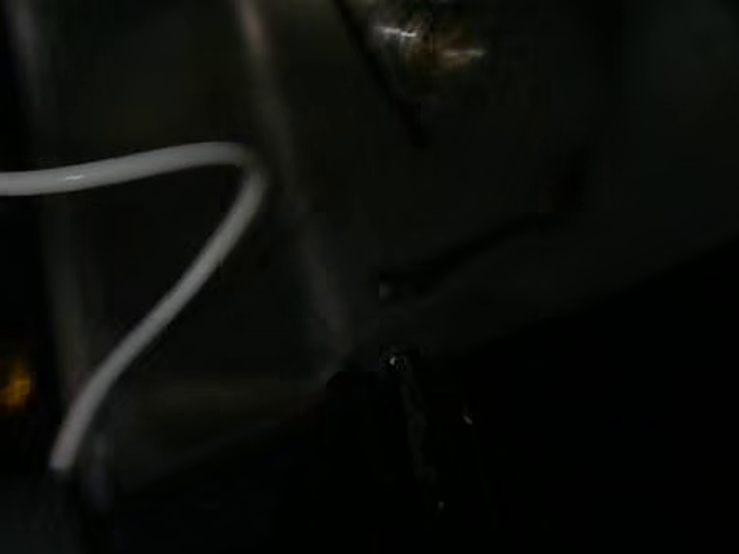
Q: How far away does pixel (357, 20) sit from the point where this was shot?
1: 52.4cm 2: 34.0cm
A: 1
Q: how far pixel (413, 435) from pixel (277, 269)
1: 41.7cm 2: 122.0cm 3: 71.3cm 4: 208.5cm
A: 1
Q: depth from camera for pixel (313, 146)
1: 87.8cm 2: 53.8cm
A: 2
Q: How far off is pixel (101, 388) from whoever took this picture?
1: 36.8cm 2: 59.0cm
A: 1
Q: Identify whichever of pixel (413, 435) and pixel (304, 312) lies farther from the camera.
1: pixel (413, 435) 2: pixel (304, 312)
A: 2
